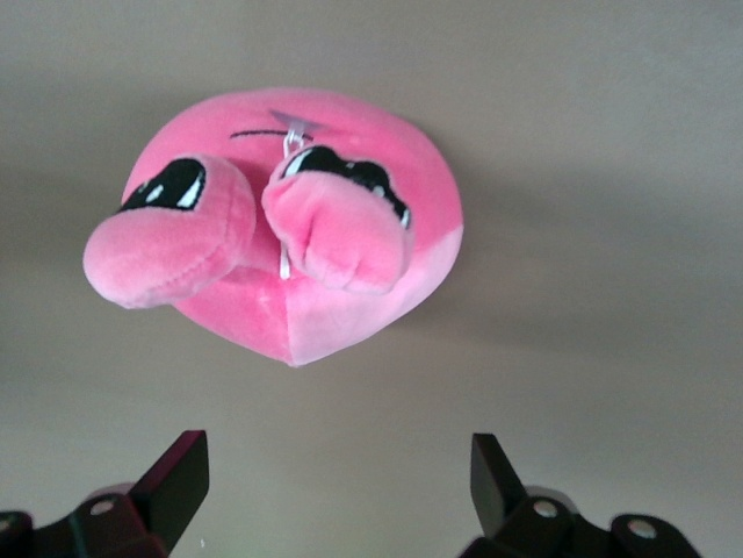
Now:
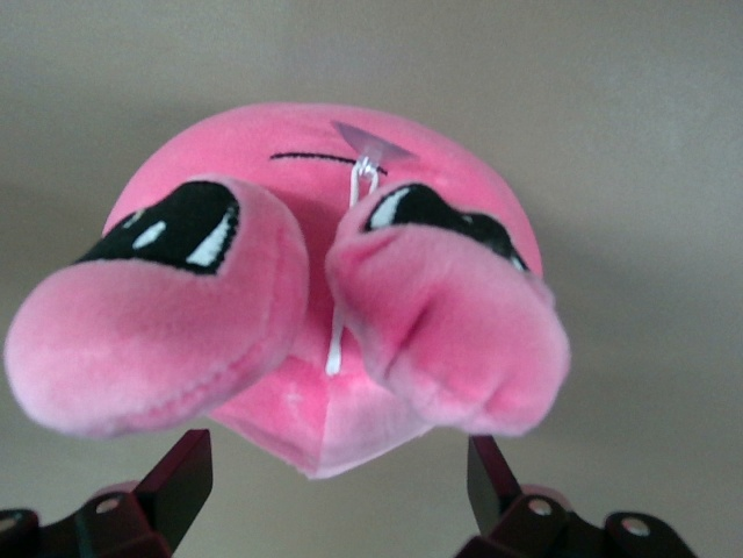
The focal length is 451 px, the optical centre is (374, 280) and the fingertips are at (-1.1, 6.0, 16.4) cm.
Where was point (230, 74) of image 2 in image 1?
[203, 67]
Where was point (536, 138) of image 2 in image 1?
[458, 95]
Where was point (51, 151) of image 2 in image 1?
[68, 145]
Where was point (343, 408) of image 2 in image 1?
[297, 302]
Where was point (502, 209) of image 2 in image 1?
[406, 156]
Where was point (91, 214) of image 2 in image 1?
[106, 194]
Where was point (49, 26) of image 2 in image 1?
[51, 42]
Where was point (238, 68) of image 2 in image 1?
[209, 61]
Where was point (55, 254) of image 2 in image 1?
[83, 229]
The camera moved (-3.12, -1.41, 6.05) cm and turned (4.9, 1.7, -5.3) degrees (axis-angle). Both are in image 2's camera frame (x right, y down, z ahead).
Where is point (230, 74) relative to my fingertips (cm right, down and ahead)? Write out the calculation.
Match in image 1: (203, 67)
Lens distortion: small, but the shift is too small to rely on once the turn is undone
Depth by eye ≈ 23.4 cm
Right of the camera ≈ -7.6 cm
Down from the camera ≈ -10.8 cm
From the fingertips = (right, down, depth) - fingertips = (-7.6, -10.8, 23.4) - (-1.1, 6.0, 16.4) = (-6.5, -16.8, 7.0) cm
Between the fingers? no
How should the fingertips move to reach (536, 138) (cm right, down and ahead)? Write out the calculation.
Match in image 1: (458, 95)
Lens distortion: small
Corrected for the turn = (458, 95) rotated by (-4.9, -1.7, 5.3) degrees = (456, 147)
Disparity in x = 456 - 536 = -80 px
Pixels from centre = 456 - 374 = 82 px
Depth = (focal length * move right - pixels from centre * move ahead) / disparity = (451 * (-3.12) - 82 * 6.05) / (-80) = (-1407.12 - 496.1) / (-80) = -1903.22 / (-80) = 23.8 cm
Right of the camera = (x - centre x) * depth / focal length = (536 - 374) * 23.8 / 451 = 8.5 cm
Down from the camera = (y - centre y) * depth / focal length = (138 - 280) * 23.8 / 451 = -7.5 cm
From the fingertips = (right, down, depth) - fingertips = (8.5, -7.5, 23.8) - (-1.1, 6.0, 16.4) = (9.6, -13.5, 7.4) cm
Between the fingers? no
